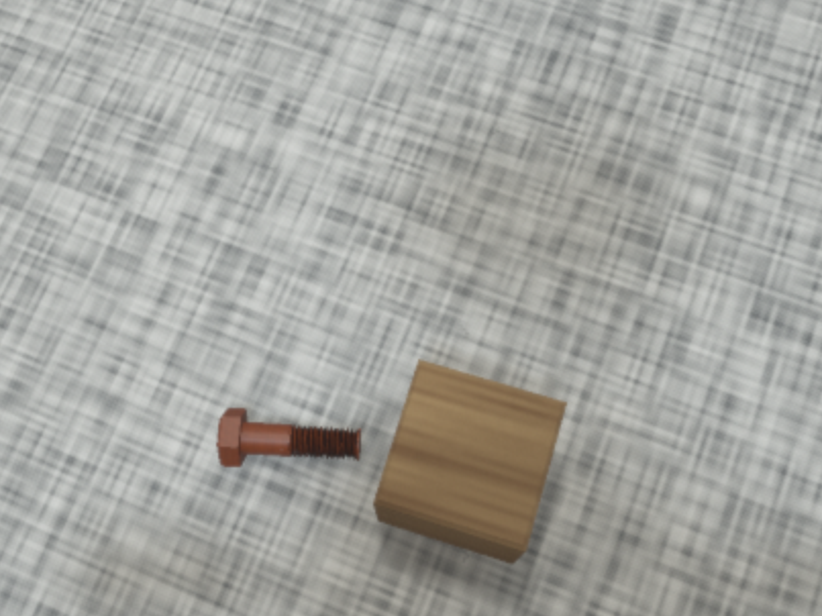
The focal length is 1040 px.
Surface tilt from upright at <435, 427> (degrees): 90°
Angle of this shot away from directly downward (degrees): 19°
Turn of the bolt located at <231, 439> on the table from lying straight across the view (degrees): 3°
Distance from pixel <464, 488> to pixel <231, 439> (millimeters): 58 mm
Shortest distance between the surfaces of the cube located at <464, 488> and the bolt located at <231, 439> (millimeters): 8 mm
